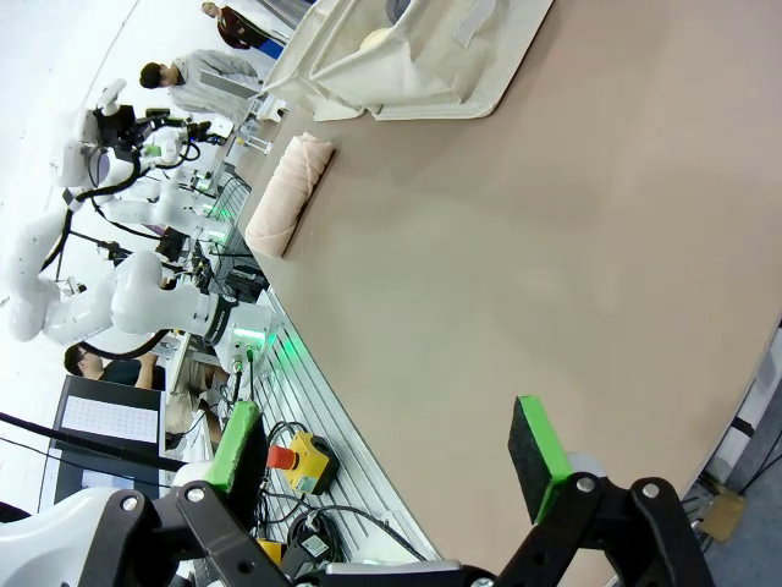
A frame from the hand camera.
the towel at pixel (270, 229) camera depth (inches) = 28.0
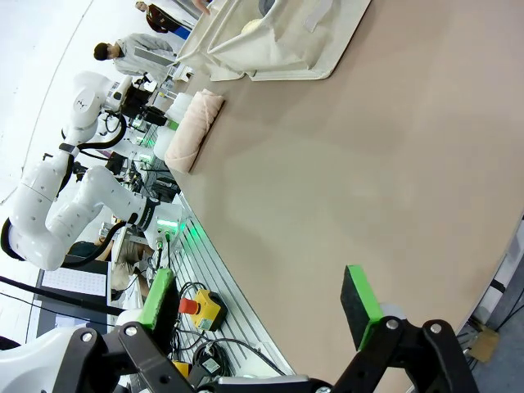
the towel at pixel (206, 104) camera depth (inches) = 26.9
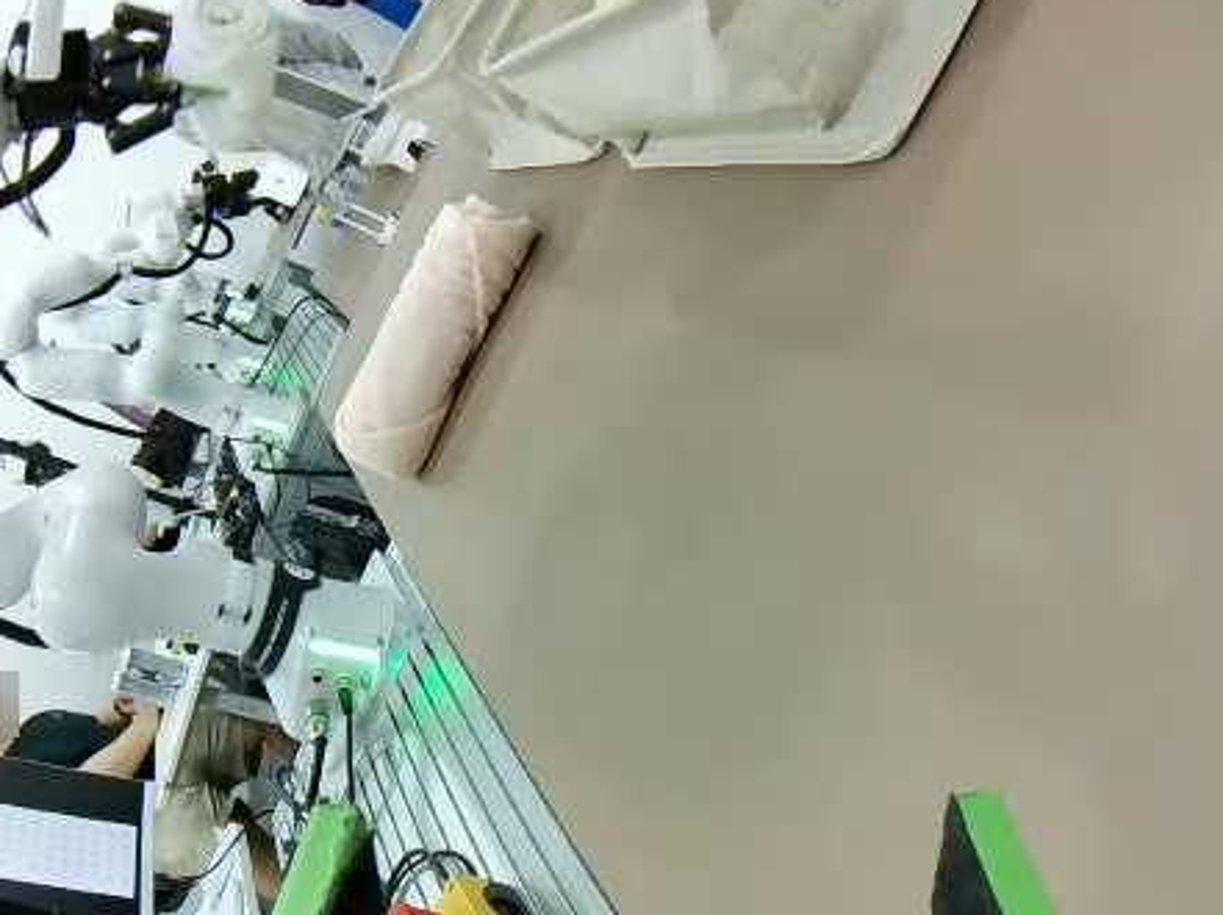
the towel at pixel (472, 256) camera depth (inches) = 26.9
